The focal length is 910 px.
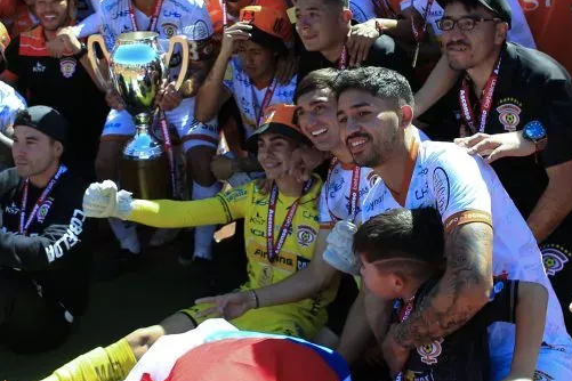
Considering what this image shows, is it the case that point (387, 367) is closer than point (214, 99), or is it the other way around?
point (387, 367)

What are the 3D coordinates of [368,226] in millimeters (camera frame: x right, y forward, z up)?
(278, 3152, -120)

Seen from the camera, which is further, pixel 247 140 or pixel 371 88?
pixel 247 140

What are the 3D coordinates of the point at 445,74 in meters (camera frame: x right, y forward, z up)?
(0.72, 4.17, 0.53)

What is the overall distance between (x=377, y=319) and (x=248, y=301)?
0.67 meters

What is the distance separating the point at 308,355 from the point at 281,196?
3.46ft

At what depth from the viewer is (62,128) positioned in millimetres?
4682

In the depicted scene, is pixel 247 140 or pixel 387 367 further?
pixel 247 140

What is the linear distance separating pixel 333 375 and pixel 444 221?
77cm

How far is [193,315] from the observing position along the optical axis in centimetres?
420

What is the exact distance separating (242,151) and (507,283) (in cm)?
244

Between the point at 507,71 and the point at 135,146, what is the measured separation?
81.9 inches

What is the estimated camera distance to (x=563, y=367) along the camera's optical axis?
10.4 ft

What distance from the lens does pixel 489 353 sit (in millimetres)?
3250

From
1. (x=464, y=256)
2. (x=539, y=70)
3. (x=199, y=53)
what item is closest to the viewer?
(x=464, y=256)

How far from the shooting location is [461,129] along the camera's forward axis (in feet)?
13.0

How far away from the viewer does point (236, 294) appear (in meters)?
4.04

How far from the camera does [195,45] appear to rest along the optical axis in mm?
5512

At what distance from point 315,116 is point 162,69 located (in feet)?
4.03

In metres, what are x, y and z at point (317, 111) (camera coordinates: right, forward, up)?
(0.14, 3.99, 0.35)

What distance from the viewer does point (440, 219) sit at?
3202 millimetres

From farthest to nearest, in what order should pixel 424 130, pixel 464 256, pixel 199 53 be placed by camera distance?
pixel 199 53 > pixel 424 130 > pixel 464 256

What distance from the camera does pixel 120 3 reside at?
5.60 meters
